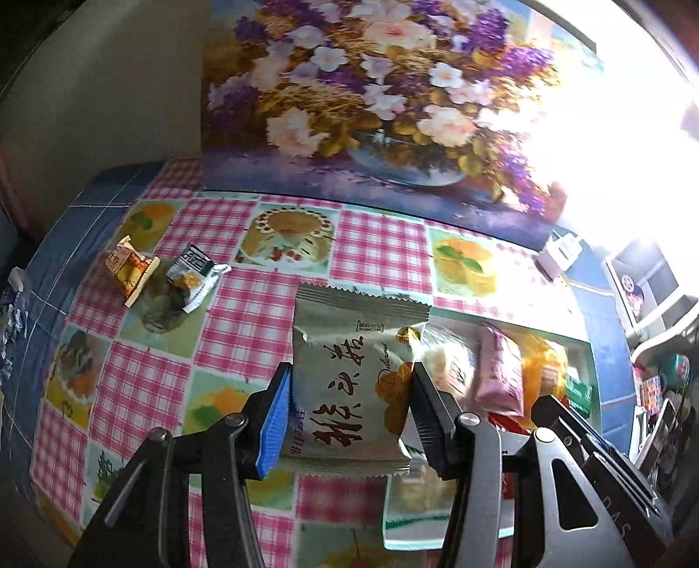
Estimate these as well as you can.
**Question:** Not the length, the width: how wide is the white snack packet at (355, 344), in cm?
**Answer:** 5.1 centimetres

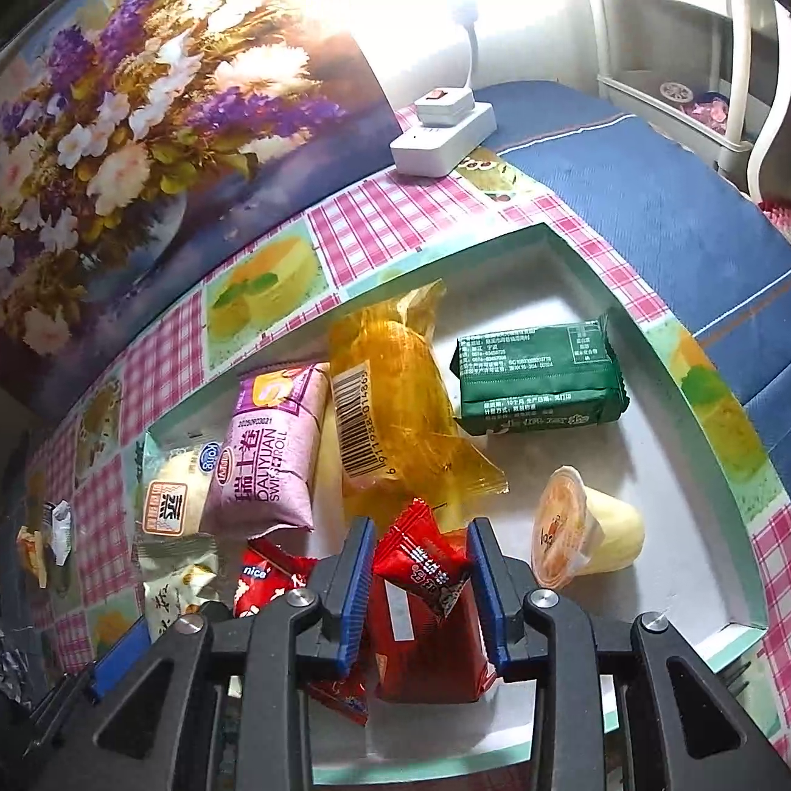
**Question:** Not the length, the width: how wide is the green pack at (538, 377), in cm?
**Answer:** 4.5 centimetres

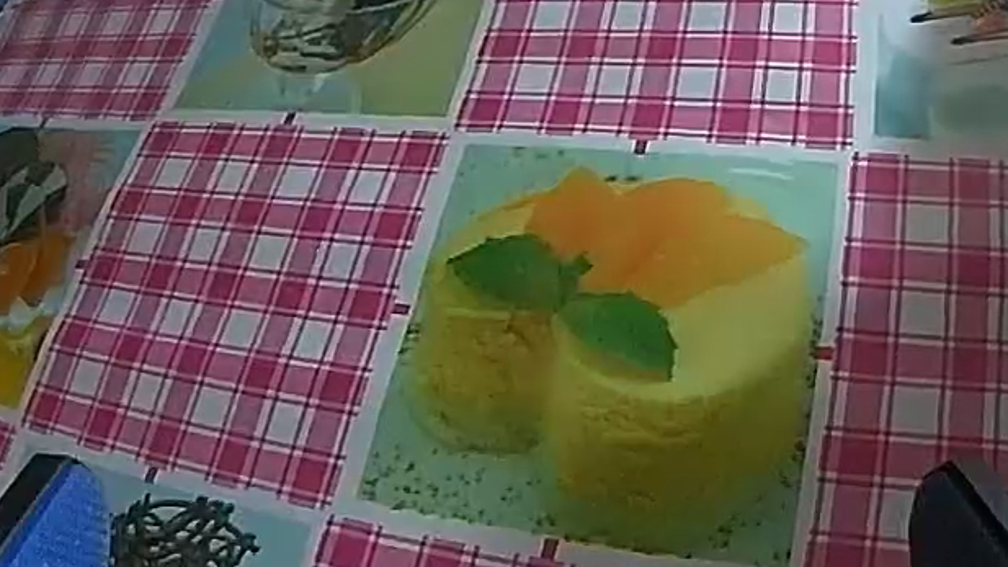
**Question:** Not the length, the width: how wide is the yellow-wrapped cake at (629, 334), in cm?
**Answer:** 10.8 centimetres

